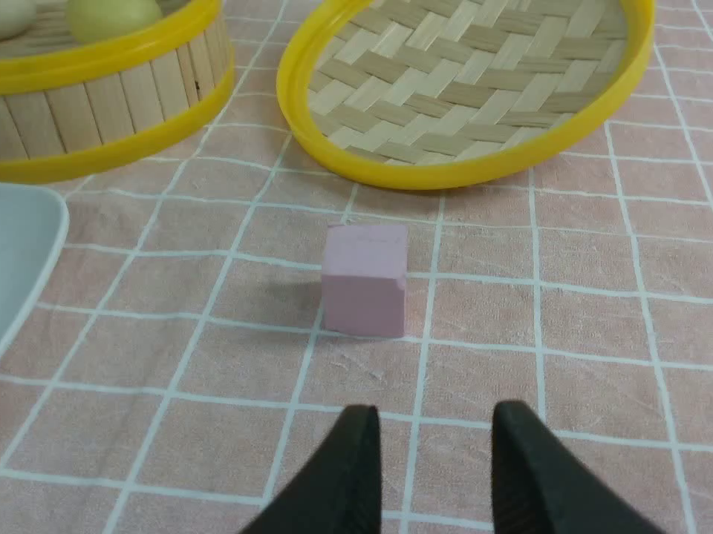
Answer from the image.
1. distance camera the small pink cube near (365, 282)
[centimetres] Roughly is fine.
27 centimetres
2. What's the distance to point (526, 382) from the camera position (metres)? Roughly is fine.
0.27 metres
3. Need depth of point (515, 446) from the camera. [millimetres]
95 millimetres
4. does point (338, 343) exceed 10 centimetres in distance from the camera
yes
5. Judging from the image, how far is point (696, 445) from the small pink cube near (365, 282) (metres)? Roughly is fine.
0.14 metres
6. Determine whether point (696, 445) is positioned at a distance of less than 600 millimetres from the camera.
yes
